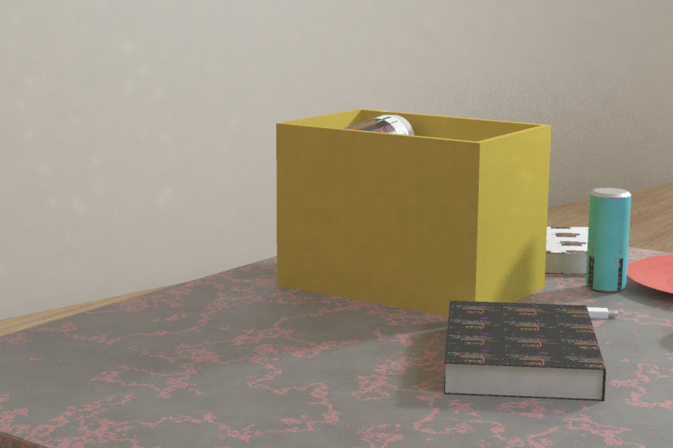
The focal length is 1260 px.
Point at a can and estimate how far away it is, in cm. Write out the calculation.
Pixel: (608, 240)
Edge pixels: (605, 293), (610, 188)
Size in the image = √((610 - 605)² + (293 - 188)²) = 105 px
Actual size ≈ 13.9 cm
Depth = focal length × actual size / size in the image = 1260 × 13.9 / 105 = 166.8 cm
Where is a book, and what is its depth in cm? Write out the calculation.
Pixel: (523, 351)
Edge pixels: (446, 346), (601, 353)
Size in the image = √((601 - 446)² + (353 - 346)²) = 155 px
Actual size ≈ 16.1 cm
Depth = focal length × actual size / size in the image = 1260 × 16.1 / 155 = 130.9 cm
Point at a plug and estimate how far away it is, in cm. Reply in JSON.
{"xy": [601, 313], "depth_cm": 154.4}
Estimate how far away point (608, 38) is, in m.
5.45
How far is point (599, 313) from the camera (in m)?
1.54
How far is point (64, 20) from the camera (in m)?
3.66
